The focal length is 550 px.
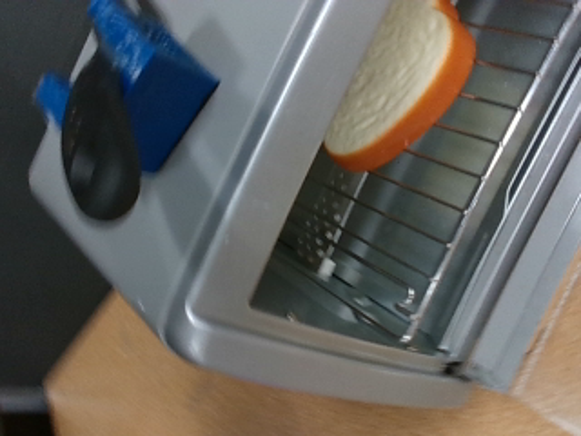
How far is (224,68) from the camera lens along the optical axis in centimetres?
23.0

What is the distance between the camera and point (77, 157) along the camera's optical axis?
0.508 ft

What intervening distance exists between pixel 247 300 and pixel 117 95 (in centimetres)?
9.1

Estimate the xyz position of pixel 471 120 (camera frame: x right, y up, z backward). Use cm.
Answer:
(10.9, 6.1, -35.5)

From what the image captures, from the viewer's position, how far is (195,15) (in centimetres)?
25.5

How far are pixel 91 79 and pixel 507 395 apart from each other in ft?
1.031

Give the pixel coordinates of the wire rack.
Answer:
(427, 200)

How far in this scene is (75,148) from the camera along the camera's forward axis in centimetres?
15.8

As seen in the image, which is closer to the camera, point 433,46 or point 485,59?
point 433,46

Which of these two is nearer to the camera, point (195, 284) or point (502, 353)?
point (195, 284)

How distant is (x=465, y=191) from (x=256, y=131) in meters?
0.179

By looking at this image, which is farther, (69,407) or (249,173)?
(69,407)

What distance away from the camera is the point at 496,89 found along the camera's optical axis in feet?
1.144

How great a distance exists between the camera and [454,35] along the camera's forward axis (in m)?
0.276

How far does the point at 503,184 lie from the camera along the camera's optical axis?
308 mm

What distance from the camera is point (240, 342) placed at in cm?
21.6

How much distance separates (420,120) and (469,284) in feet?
0.311

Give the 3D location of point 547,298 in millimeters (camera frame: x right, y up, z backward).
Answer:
(131, -43, -296)
